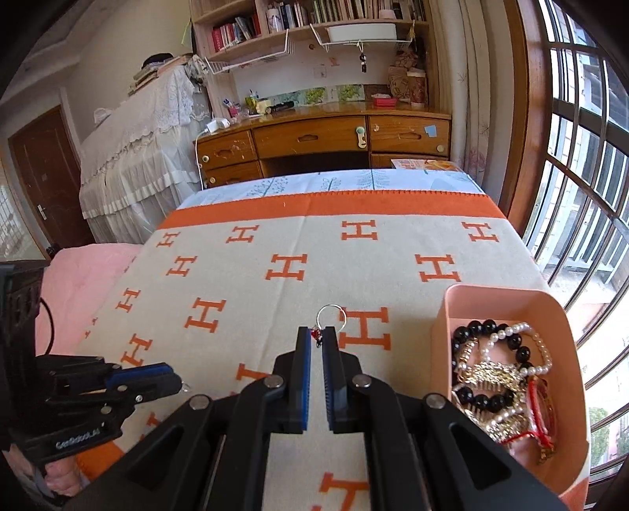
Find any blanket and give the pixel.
[299, 283]

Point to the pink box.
[444, 315]

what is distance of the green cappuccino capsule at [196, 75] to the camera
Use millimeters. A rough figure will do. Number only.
can't see any green cappuccino capsule

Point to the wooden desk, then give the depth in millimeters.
[326, 138], 878 mm

